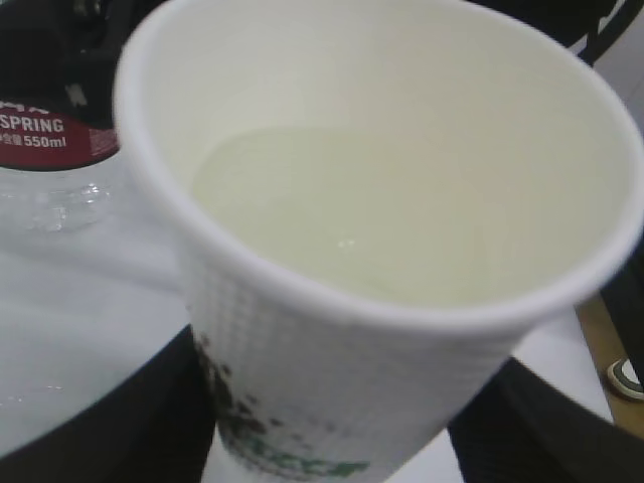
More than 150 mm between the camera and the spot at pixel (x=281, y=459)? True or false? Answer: false
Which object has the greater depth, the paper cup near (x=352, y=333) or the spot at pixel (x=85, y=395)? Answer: The spot at pixel (x=85, y=395).
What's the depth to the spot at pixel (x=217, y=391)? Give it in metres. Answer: Around 0.095 m.
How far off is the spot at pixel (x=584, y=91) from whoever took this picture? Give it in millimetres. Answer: 81 mm, roughly.
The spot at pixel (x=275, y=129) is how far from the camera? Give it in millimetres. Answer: That's 113 mm.
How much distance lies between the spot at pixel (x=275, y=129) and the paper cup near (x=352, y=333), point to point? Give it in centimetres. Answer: Straight line: 6.8 cm.
